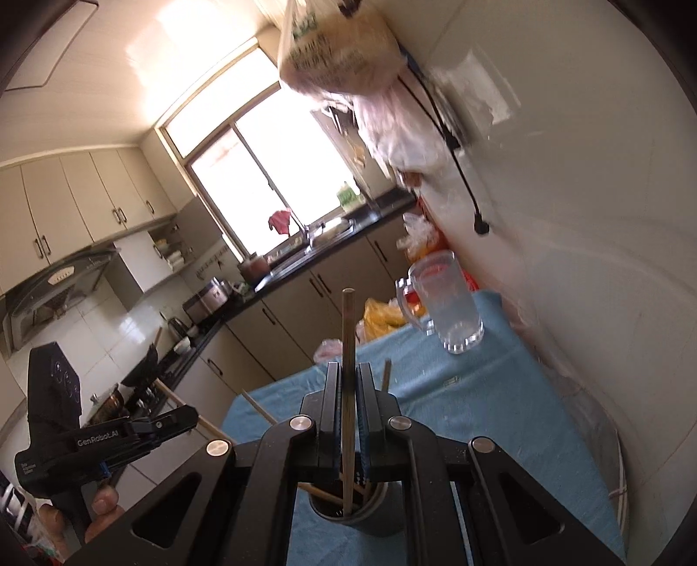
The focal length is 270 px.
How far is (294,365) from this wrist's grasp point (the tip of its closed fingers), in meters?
1.760

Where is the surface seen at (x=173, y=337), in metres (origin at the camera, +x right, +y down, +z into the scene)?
(-1.306, 0.280, 1.748)

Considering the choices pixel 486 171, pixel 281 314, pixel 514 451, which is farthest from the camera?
pixel 281 314

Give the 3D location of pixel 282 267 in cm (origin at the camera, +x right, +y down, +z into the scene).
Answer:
(-41.8, -23.6, 181.2)

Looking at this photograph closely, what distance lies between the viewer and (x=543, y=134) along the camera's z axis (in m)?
0.191

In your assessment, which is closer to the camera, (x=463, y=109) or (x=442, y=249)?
(x=463, y=109)

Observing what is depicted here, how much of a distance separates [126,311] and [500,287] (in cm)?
217.6

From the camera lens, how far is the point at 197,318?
5.453 ft

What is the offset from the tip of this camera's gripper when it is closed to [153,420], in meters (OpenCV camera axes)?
(-0.148, 0.056, 0.024)

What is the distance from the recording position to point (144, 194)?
157.0 centimetres

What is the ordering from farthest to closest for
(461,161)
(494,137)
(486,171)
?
(461,161)
(486,171)
(494,137)

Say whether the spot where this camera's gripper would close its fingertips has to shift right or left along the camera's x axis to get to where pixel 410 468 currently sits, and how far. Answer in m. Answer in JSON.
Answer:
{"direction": "right", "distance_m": 0.017}

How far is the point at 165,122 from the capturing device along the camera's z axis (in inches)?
63.49

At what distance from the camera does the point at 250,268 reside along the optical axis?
1868mm

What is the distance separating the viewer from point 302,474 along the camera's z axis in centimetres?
6.6

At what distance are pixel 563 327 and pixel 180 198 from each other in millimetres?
2496

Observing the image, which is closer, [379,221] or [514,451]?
[514,451]

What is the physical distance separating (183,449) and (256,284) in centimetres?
127.9

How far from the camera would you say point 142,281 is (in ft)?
4.624

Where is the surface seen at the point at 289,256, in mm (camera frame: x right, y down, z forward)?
(-418, -342, 2010)

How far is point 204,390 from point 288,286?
2.551 ft

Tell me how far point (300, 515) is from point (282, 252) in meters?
1.942

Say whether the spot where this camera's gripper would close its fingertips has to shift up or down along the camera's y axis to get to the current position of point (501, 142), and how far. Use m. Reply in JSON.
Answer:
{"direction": "up", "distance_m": 0.268}

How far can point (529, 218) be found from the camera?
340 millimetres

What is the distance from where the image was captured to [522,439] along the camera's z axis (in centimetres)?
22.7

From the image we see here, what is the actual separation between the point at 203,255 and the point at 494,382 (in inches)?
90.16

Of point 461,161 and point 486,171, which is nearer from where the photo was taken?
point 486,171
